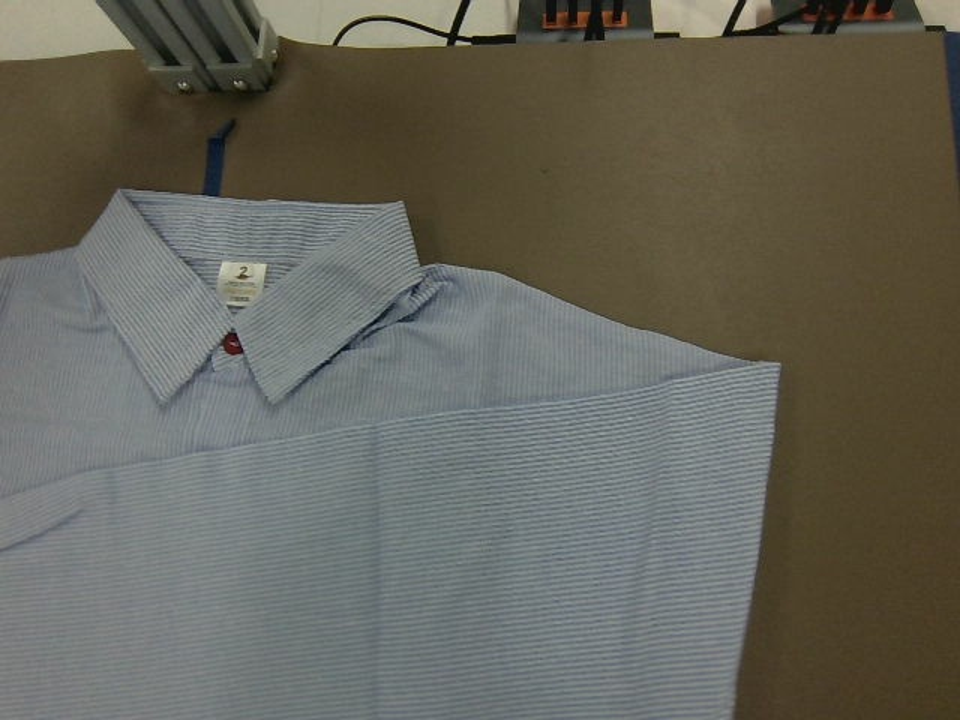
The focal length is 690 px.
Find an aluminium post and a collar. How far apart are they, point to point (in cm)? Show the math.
Aluminium post: at (188, 45), depth ≈ 36.2 cm
Collar: at (248, 300), depth ≈ 36.9 cm
Gap across the image ≈ 13.6 cm
Depth gap = 36.9 - 36.2 = 0.7 cm
Straight-line distance = √(gap across the image² + depth gap²) = √(13.6² + 0.7²) = 13.6 cm
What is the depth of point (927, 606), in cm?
30.4
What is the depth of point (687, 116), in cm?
37.2
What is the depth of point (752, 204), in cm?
35.6
